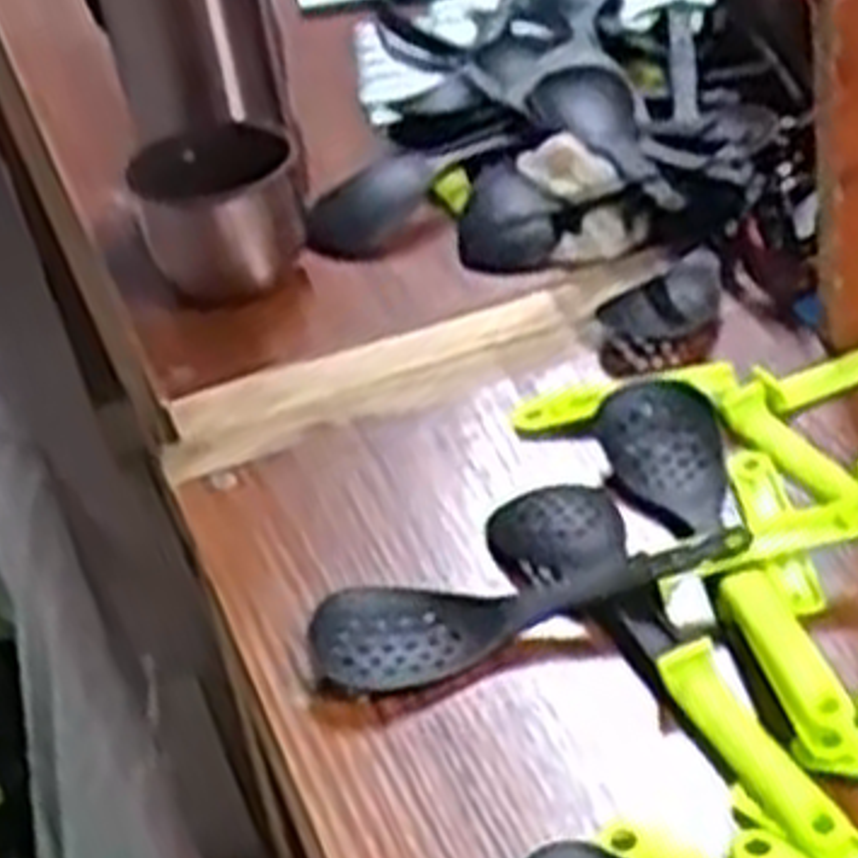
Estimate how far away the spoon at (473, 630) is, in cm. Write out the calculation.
Edge pixels: (310, 622), (742, 550)
True span parallel to the image plane ≈ 12.9 cm
Span in pixels = √((742 − 310)² + (622 − 550)²) = 438 px
Focal length ≈ 1760 px
Distance from the camera = focal length × true span / span in pixels = 1760 × 12.9 / 438 = 51.8 cm
